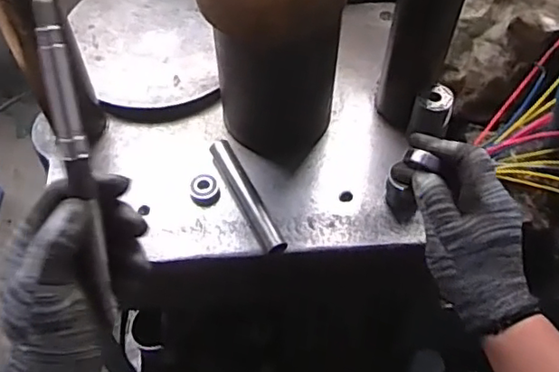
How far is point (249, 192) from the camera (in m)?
0.640
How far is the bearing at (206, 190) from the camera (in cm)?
66.5
